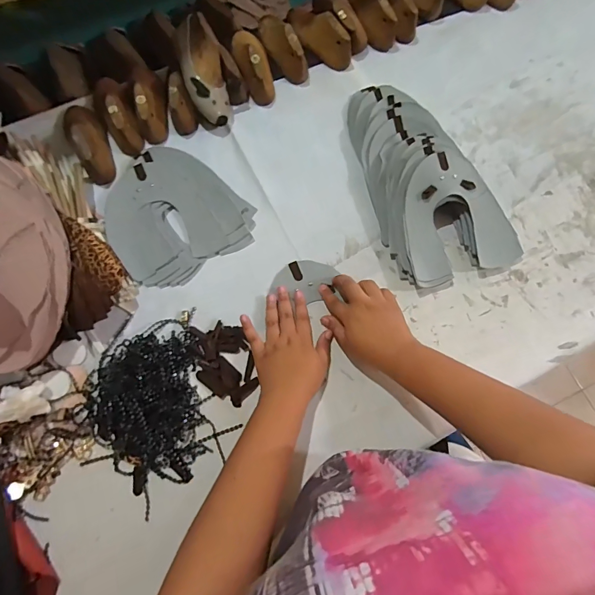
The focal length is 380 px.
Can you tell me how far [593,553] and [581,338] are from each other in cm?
42.6

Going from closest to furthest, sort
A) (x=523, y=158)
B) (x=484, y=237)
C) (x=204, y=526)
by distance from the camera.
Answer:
(x=204, y=526) → (x=484, y=237) → (x=523, y=158)

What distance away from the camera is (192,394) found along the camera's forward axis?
0.464 m

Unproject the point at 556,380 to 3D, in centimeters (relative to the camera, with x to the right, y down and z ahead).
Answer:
(85.2, 27.4, 125.5)

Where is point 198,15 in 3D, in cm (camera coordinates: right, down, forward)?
(-14.0, -39.7, 53.6)

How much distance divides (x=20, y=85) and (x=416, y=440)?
32.32 inches

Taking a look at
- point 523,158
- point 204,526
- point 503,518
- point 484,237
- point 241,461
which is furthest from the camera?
point 523,158

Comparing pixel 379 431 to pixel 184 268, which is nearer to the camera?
pixel 379 431

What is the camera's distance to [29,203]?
0.421m

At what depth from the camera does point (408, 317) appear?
0.508 metres

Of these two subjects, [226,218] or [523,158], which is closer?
[226,218]

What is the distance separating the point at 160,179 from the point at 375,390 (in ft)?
1.357

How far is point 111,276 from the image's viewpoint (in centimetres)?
46.3

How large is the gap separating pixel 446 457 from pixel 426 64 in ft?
2.086

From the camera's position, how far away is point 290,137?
0.591m

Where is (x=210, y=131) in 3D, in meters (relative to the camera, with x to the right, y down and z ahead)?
(-0.134, -0.254, 0.586)

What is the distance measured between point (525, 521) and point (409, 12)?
2.337 ft

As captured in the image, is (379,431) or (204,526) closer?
(204,526)

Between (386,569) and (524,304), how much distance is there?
44.0cm

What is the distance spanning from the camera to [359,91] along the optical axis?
60.8cm

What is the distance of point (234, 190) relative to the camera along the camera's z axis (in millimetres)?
545

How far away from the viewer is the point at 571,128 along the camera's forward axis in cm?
60.1

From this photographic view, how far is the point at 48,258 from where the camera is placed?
0.422 metres
